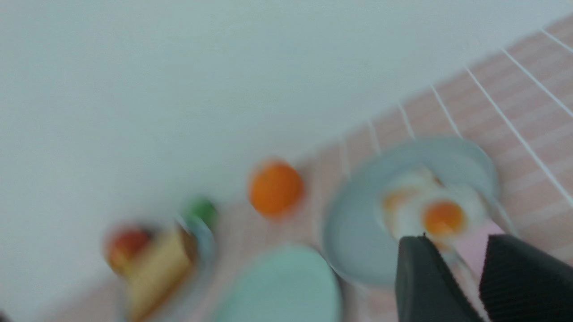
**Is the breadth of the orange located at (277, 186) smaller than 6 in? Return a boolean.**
True

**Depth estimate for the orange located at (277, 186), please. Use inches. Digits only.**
20.7

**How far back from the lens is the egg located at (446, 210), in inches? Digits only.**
14.1

